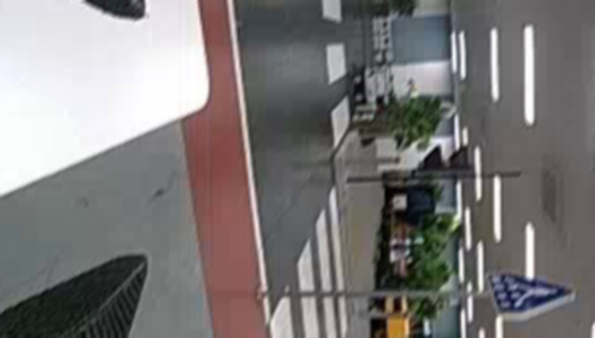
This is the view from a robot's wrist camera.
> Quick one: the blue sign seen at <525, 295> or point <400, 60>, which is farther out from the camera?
Looks like point <400, 60>.
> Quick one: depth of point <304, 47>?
Close to 5.30m.
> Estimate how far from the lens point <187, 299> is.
That's 2.35m.
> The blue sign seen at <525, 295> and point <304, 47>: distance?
Looks like 3.50m.
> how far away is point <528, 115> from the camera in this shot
6.07m, roughly.
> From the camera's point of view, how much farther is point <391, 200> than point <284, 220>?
Point <391, 200> is 9.76m farther back.
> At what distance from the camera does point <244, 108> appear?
Point <244, 108> sits about 3.24m away.
